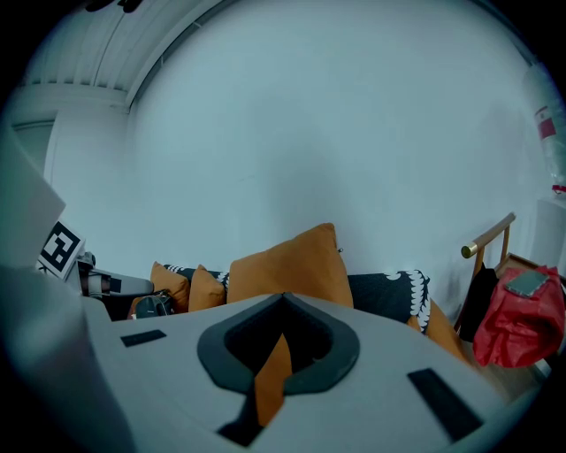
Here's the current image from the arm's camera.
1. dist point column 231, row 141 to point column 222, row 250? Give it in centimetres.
approx. 45 centimetres
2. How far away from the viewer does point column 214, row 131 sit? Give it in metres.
approx. 0.43 metres
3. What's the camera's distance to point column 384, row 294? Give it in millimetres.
approx. 304 millimetres
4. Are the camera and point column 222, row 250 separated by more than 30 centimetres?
yes
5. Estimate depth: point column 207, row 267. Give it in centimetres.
approx. 62 centimetres
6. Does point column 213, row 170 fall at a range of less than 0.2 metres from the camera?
no
